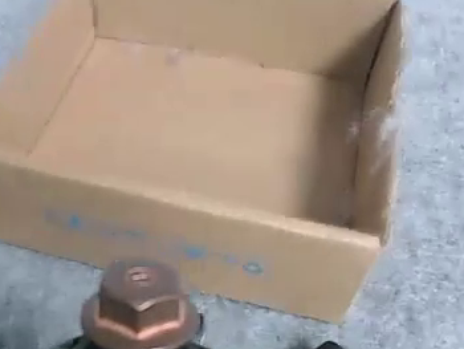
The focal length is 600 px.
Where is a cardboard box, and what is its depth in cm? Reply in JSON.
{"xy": [188, 116], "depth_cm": 30.5}
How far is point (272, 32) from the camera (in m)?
0.31
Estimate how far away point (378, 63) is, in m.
0.30
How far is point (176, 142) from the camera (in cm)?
29.3
